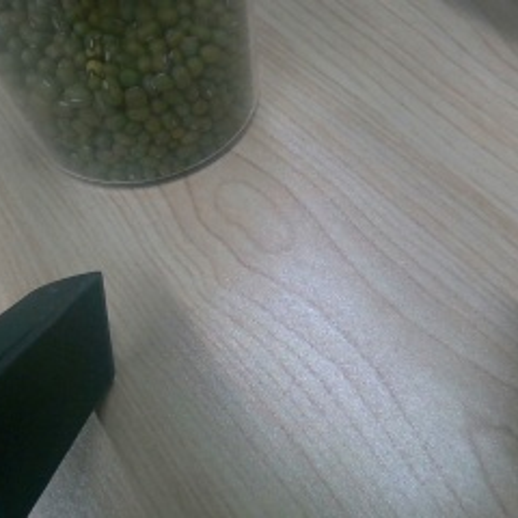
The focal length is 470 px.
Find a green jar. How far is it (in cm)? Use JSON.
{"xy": [126, 70], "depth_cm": 7.6}
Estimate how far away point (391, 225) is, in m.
0.09
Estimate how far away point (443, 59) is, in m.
0.11
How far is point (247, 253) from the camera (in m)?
0.09
